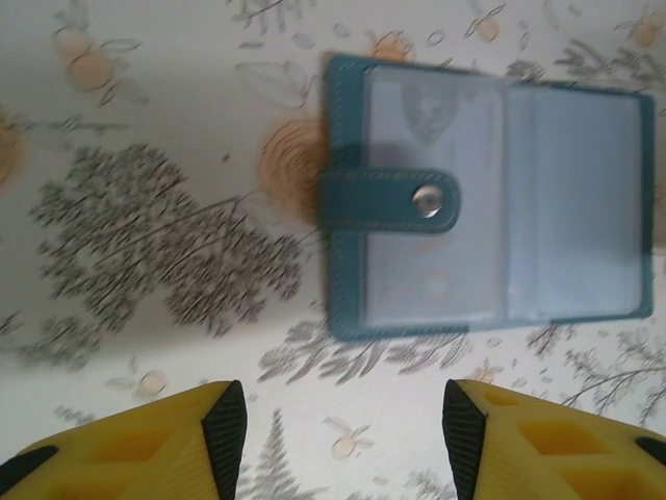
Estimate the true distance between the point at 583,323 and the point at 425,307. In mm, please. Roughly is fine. About 88 millimeters, straight-line.
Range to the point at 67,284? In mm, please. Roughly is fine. The depth is 126 millimeters.
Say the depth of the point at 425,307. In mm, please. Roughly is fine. I'd say 152 millimeters.
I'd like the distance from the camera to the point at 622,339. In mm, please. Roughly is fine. I'd estimate 193 millimeters.
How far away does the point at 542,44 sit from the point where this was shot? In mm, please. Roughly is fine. The point at 542,44 sits about 177 millimeters away.
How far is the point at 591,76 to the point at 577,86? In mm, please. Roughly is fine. They're about 11 millimeters apart.
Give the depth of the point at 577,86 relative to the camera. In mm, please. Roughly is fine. Maybe 182 millimeters.
